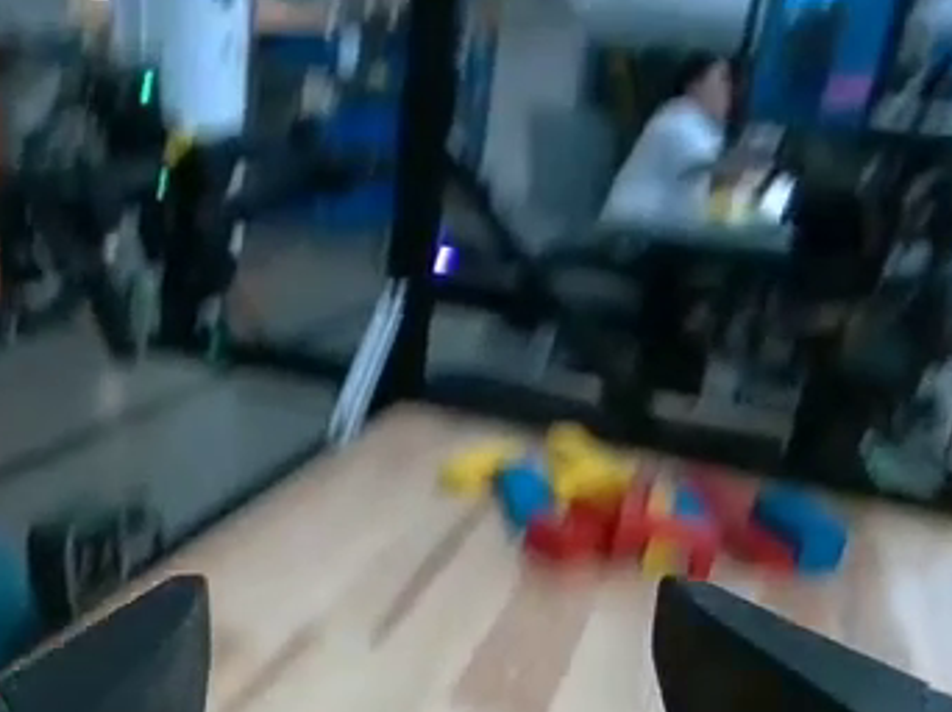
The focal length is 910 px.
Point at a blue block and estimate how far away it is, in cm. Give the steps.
Pixel: (797, 518)
Edge pixels: (768, 487), (837, 564)
Span in the image = √((837 − 768)² + (564 − 487)²) = 103 px
Actual span ≈ 6.9 cm
Depth = focal length × actual span ÷ span in the image = 910 × 6.9 ÷ 103 = 61.0 cm
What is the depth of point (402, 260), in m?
0.788
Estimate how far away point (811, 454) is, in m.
0.712
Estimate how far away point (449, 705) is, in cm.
42.4
